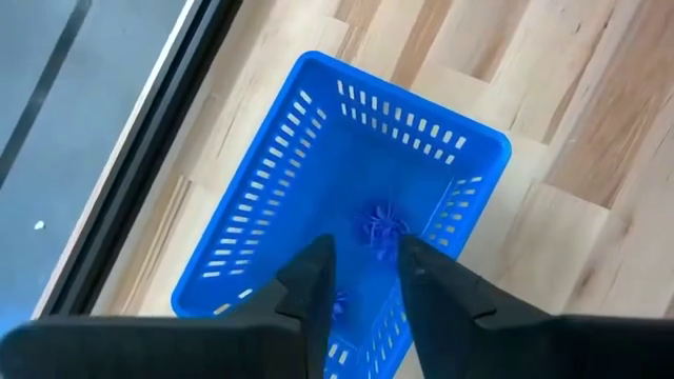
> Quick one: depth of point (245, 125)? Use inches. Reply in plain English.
The camera is separated from point (245, 125) by 9.5in.
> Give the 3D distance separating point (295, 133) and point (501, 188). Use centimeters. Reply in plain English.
Going straight from point (295, 133) to point (501, 188) covers 12.7cm.
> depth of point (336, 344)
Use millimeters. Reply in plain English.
Measured from the camera, point (336, 344) is 208mm away.
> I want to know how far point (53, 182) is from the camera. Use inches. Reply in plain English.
Looking through the camera, point (53, 182) is about 40.4in away.
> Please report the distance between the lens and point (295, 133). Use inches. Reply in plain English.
The camera sees point (295, 133) at a depth of 7.8in.
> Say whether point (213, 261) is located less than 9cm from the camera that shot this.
No.
